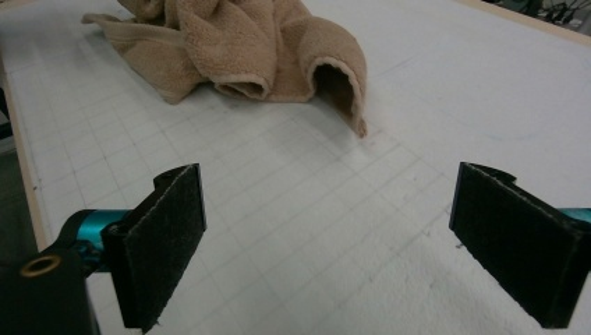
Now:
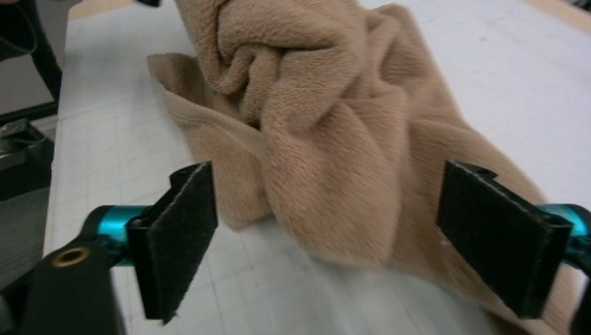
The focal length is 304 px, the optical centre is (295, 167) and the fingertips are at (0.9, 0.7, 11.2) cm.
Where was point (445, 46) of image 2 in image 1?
out of view
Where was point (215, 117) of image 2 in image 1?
[146, 30]
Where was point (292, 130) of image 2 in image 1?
[197, 14]
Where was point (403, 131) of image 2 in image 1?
[272, 19]
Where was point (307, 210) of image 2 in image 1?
[215, 55]
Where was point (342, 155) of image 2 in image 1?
[232, 27]
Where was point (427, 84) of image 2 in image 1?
[287, 0]
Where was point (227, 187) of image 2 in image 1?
[163, 68]
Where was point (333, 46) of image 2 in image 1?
out of view
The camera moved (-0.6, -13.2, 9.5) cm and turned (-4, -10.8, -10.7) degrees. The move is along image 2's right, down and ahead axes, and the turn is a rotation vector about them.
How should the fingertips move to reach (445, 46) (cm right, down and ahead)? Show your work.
In image 1: out of view, so can't triangulate
Depth by eye: about 29.8 cm
Right of the camera: about 14.9 cm
Down from the camera: about -11.9 cm
Offset = (right, down, depth) - fingertips = (14.9, -11.9, 29.8) - (0.9, 0.7, 11.2) = (14.0, -12.6, 18.6) cm
If I closed now, would that point be between the fingertips? no
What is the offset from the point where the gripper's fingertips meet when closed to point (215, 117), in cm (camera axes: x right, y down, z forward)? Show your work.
In image 1: (146, 30)
Lens distortion: small
Without the rotation = (146, 30) rotated by (4, 10.8, 10.7) degrees = (236, -6)
Disparity in y = -6 - 117 = -123 px
Pixels from centre = -6 - 167 = -173 px
Depth = (focal length * move down - pixels from centre * move ahead) / disparity = (304 * (-13.2) - (-173) * 9.5) / (-123) = (-4012.8 - (-1643.5)) / (-123) = -2369.3 / (-123) = 19.3 cm
Right of the camera = (x - centre x) * depth / focal length = (215 - 295) * 19.3 / 304 = -5.1 cm
Down from the camera = (y - centre y) * depth / focal length = (117 - 167) * 19.3 / 304 = -3.2 cm
Offset = (right, down, depth) - fingertips = (-5.1, -3.2, 19.3) - (0.9, 0.7, 11.2) = (-6.0, -3.9, 8.1) cm
If I closed now, would that point be between the fingertips? no
